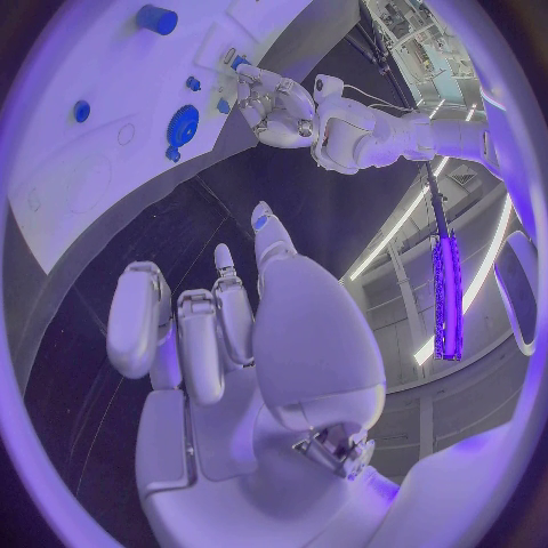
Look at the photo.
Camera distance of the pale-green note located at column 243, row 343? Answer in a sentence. I don't see any pale-green note in this image.
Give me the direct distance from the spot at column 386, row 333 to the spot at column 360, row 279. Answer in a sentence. It comes to 3.5 feet.
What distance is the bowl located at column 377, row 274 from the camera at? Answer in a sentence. There isn't a bowl in this view.
